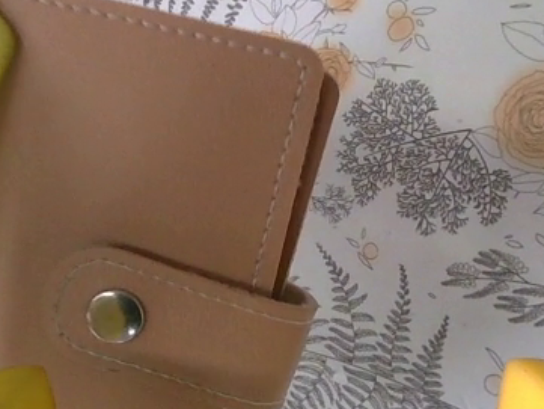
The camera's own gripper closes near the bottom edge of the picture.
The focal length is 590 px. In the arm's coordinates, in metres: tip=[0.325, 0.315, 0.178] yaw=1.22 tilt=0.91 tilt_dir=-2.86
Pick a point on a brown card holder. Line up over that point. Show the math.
Brown card holder: pixel (142, 160)
Where the gripper would land: (535, 346)
Offset right in the image ~ -0.016 m
Offset up in the image ~ 0.038 m
Image right, in the arm's axes = (cos(yaw), sin(yaw)) = (cos(1.22), sin(1.22)) = (0.344, 0.939)
Image up, in the arm's axes = (-sin(yaw), cos(yaw)) = (-0.939, 0.344)
Move = offset right * image right + offset up * image up = -0.016 * (0.344, 0.939) + 0.038 * (-0.939, 0.344) = (-0.041, -0.002) m
Goal = tip + move = (0.325, 0.315) + (-0.041, -0.002) = (0.284, 0.313) m
Distance to move = sqrt((-0.041)**2 + (-0.002)**2) = 0.041 m
Lined up before moving (within 0.02 m)? 0.041 >= 0.02, so no
